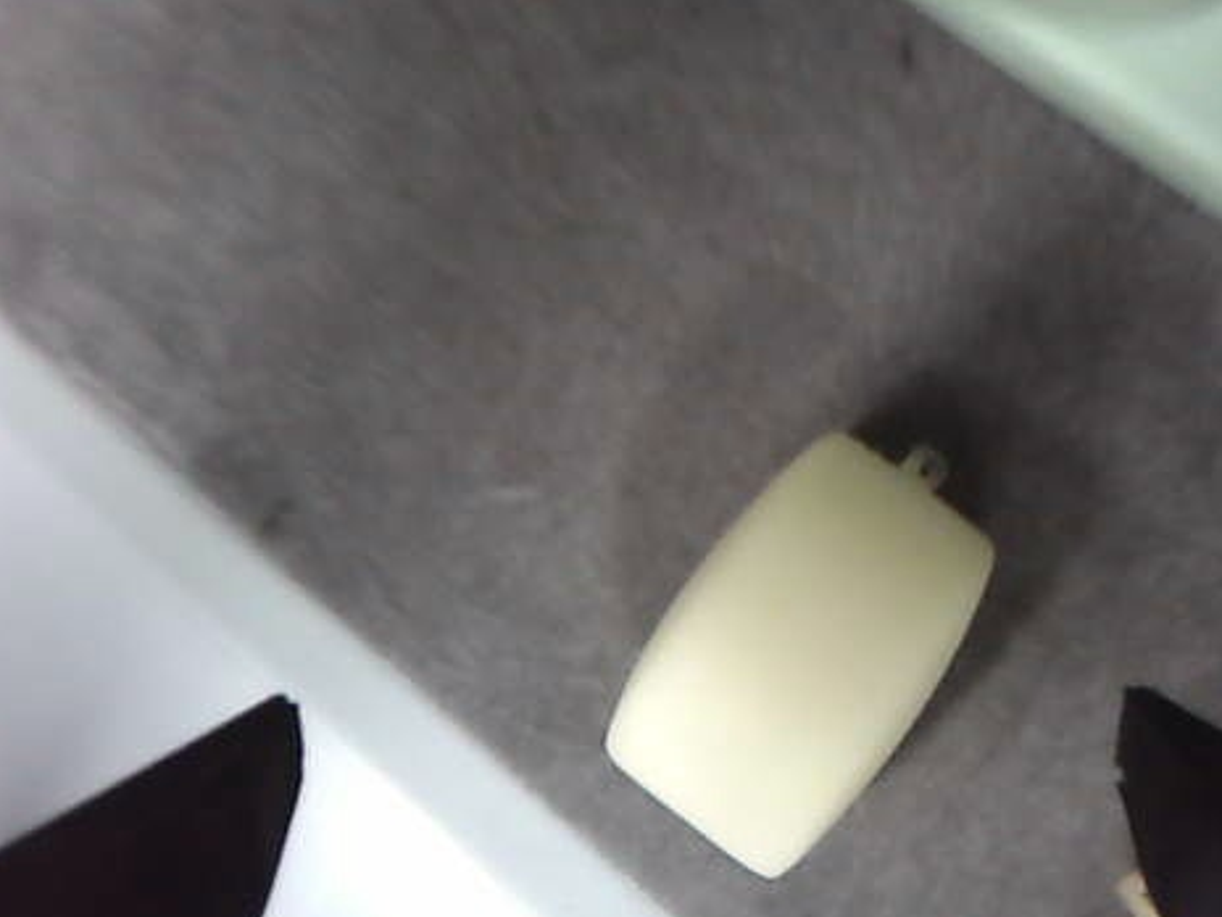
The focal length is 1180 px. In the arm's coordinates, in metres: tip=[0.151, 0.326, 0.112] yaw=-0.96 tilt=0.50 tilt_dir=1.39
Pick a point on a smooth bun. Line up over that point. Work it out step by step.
Smooth bun: at (804, 649)
Where the gripper would land: (816, 661)
Offset right in the picture ≈ -0.002 m
Offset up in the picture ≈ 0.001 m
Picture right, in the arm's axes = (cos(yaw), sin(yaw)) = (cos(-0.96), sin(-0.96)) = (0.574, -0.819)
Picture up, in the arm's axes = (-sin(yaw), cos(yaw)) = (0.819, 0.574)
Move = offset right * picture right + offset up * picture up = -0.002 * (0.574, -0.819) + 0.001 * (0.819, 0.574) = (0.000, 0.002) m
New position = tip + move = (0.151, 0.326) + (0.000, 0.002) = (0.151, 0.328) m
Distance to move = sqrt(0.000^2 + 0.002^2) = 0.002 m
Lined up already (within 0.02 m)? 0.002 < 0.02, so yes
